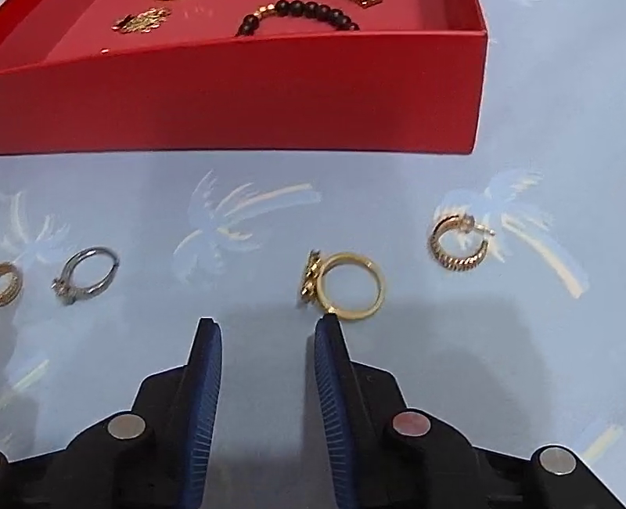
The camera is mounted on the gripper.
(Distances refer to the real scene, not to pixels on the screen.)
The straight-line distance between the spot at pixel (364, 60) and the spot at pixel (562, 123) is nine centimetres.
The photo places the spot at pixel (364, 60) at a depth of thirteen centimetres.
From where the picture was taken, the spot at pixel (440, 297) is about thirteen centimetres away.
